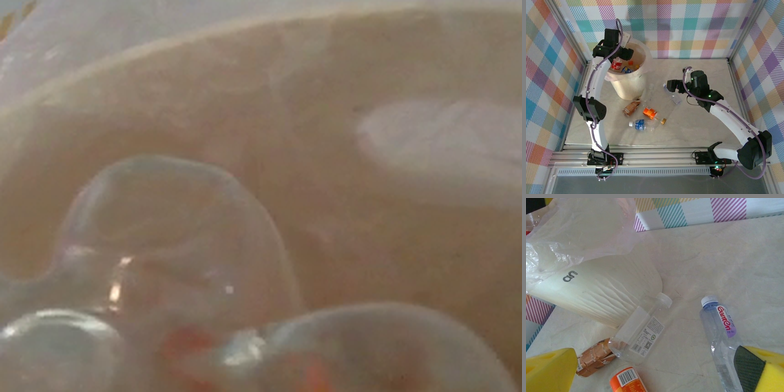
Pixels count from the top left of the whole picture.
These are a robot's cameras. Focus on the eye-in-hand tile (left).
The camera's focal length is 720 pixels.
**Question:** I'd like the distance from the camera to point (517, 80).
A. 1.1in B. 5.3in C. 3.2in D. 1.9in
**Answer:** B.

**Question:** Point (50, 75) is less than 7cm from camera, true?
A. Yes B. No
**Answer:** B.

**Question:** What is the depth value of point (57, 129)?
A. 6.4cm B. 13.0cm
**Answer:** B.

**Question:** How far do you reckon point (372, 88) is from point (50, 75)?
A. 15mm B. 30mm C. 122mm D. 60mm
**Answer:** D.

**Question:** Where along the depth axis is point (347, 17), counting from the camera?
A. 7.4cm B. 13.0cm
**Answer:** B.

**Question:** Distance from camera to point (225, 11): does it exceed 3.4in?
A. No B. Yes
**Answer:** B.

